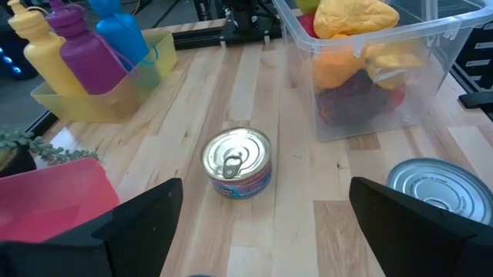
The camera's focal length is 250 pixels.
Report the distance the pink tray at pixel (55,196) lies ahead of the fingertips along the gripper's heading. (Unit: mm) Return JSON.
=> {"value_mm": 184}
From the gripper's perspective, how far above or below its aim is the pink tray at pixel (55,196)? (Unit: mm) Return JSON. Positive means up.
=> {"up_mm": -126}
I need the approach-axis distance from the fingertips to the tin can at pixel (236,164). (Unit: mm) Return JSON.
=> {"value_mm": 166}
sideways move needed to align with the tin can at pixel (236,164)? (Unit: mm) Return JSON. Positive means left.
=> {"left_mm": 24}
On which side, left or right, of the fingers is the pink tray at pixel (55,196)? Return JSON.
=> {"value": "left"}
